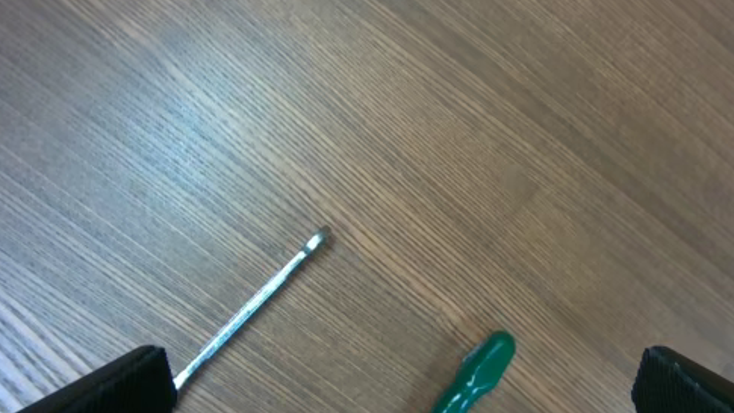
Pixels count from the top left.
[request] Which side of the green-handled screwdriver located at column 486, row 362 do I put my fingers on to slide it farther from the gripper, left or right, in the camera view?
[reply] left
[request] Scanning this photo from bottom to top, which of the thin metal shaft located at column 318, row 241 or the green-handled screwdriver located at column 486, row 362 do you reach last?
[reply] the thin metal shaft
